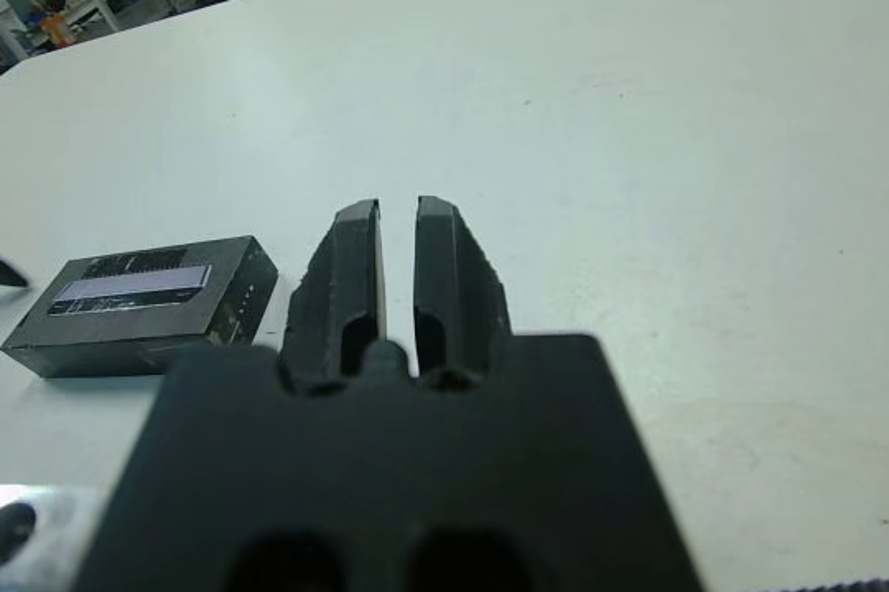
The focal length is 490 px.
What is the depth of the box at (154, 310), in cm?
23.2
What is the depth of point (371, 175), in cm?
27.5
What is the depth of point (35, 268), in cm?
31.4
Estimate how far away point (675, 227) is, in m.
0.187
